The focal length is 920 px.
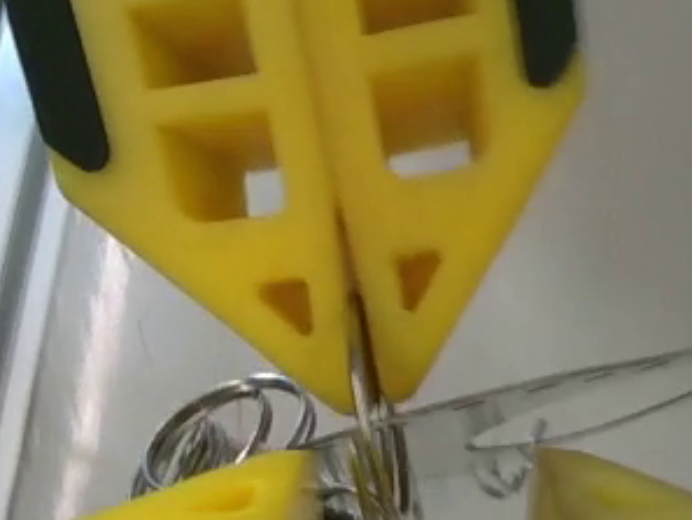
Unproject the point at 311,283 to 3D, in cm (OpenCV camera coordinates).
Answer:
(-0.3, 0.2, 8.9)

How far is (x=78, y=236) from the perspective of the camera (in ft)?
1.041

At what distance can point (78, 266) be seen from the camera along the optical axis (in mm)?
314

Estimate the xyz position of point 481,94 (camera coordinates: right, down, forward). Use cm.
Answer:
(1.3, -1.6, 8.5)

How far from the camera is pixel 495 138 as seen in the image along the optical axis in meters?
0.085

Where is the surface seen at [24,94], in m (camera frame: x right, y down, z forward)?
(-0.116, -0.060, 0.334)

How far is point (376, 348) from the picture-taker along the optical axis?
0.299 feet

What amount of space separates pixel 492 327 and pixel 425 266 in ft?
0.709

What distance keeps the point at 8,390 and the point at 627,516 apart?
0.262 meters

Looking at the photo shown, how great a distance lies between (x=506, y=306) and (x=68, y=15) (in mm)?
236

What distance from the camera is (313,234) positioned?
0.087m

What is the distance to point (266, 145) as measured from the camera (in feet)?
0.300

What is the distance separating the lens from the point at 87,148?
87mm

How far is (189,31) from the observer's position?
8.7cm

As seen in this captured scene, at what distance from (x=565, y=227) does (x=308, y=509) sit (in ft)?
0.771

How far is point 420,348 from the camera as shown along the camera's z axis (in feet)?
0.299

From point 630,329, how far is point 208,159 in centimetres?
23.3

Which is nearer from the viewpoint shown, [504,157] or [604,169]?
[504,157]

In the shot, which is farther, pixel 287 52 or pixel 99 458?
pixel 99 458
